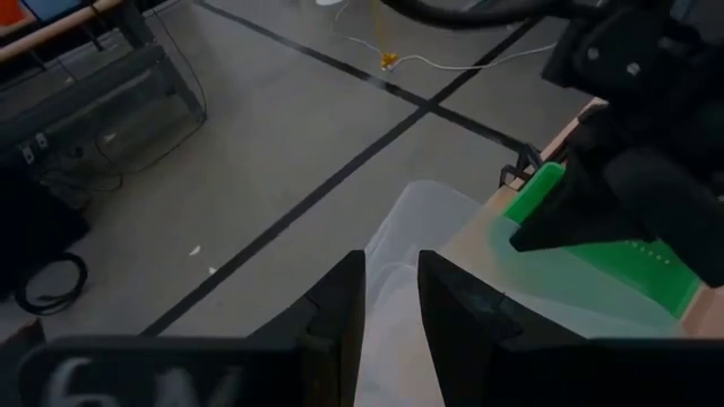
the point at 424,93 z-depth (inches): 87.6
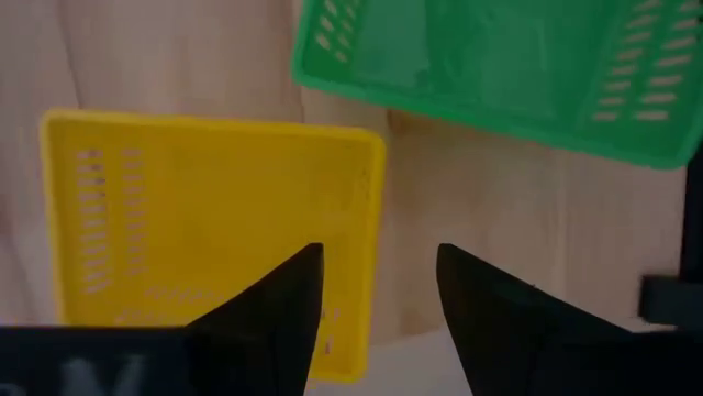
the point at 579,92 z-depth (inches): 7.1
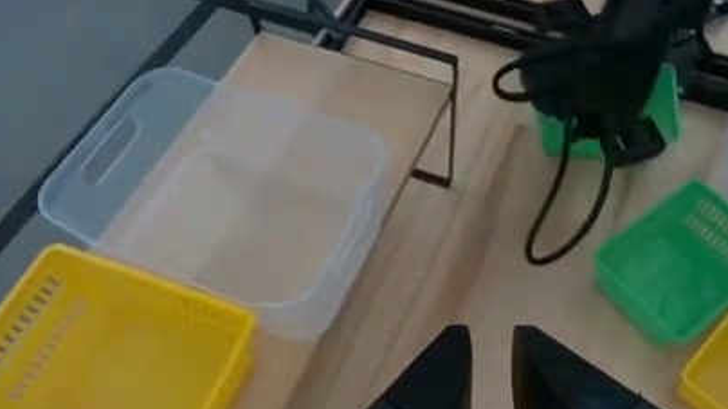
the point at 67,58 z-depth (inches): 84.7
